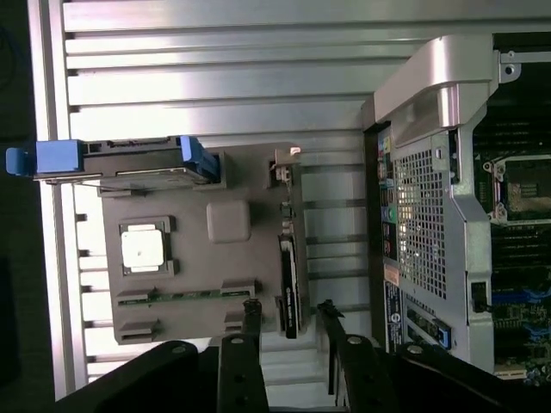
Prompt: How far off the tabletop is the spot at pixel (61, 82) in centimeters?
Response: 0 centimeters

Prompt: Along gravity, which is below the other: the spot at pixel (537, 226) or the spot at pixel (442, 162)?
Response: the spot at pixel (537, 226)

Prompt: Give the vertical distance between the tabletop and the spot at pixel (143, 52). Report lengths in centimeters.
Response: 0 centimeters

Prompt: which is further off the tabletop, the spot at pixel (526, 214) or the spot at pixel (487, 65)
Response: the spot at pixel (487, 65)

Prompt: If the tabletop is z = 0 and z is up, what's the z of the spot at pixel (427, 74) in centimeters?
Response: 16 centimeters

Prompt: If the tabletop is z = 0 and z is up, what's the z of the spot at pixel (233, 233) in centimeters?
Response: 15 centimeters

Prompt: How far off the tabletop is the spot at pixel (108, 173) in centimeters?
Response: 16 centimeters

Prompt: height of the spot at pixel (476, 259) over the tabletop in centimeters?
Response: 17 centimeters

